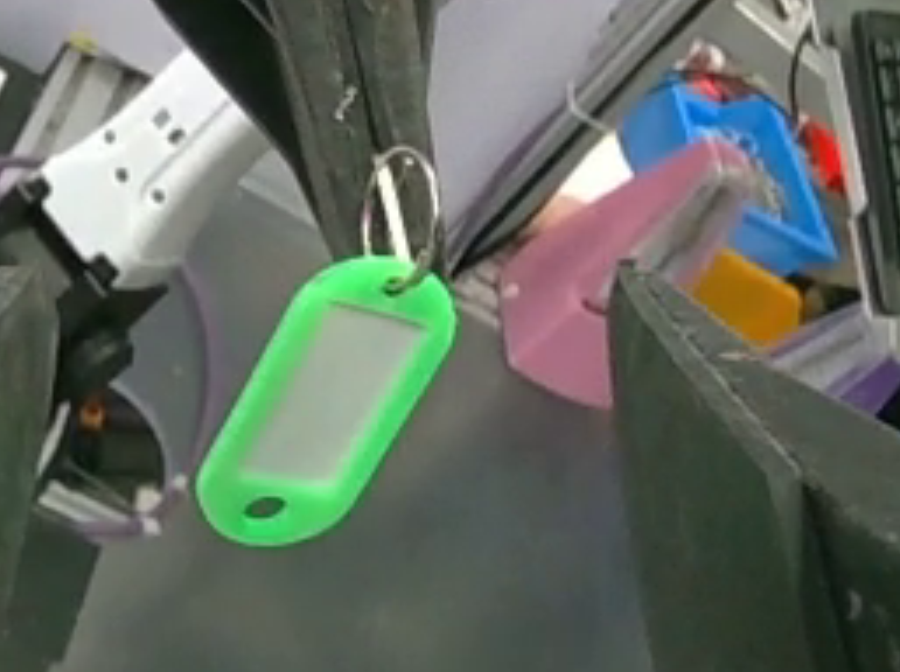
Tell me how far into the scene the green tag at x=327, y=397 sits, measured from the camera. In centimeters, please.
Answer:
17.2
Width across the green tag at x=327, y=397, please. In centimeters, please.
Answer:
2.1
